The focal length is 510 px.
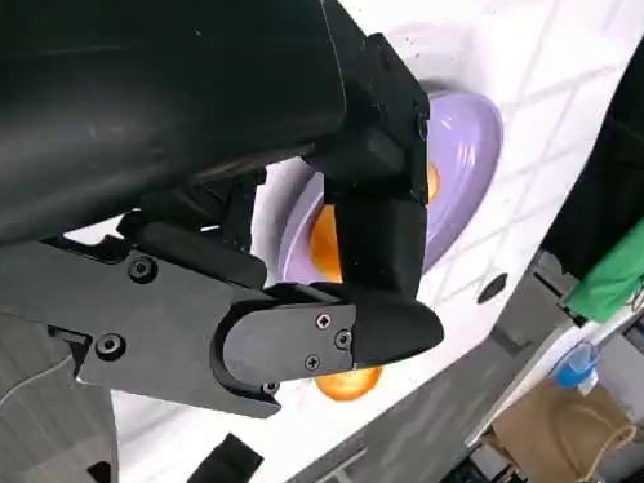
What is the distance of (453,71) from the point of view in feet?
1.063

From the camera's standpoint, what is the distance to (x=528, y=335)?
44.80 inches

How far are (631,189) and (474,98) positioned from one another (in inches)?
21.93

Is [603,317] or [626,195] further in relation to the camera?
[603,317]

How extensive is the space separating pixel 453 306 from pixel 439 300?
5.8 cm

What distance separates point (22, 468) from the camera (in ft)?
4.810

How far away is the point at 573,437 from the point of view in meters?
1.195

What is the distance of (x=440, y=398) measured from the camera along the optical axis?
3579mm

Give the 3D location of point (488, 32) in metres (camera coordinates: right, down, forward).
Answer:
(0.105, -0.132, 0.320)

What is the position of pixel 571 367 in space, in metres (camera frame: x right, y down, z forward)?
(0.612, 0.310, 1.196)

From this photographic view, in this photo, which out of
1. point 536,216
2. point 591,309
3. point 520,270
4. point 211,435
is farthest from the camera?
point 591,309

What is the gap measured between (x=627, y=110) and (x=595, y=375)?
2.722ft

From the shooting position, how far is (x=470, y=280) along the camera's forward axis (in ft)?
2.027

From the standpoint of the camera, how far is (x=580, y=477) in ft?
3.769

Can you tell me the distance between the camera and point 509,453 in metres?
1.245

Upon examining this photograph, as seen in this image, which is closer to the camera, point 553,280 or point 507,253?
point 507,253

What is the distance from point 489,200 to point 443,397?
132.45 inches

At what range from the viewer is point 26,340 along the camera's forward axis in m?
1.162

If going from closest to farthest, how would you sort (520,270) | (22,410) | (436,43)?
(436,43) → (520,270) → (22,410)

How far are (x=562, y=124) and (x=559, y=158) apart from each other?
0.197ft

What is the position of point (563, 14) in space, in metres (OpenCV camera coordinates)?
(0.172, -0.162, 0.357)

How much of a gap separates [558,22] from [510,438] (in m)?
1.151

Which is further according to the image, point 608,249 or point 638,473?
point 638,473
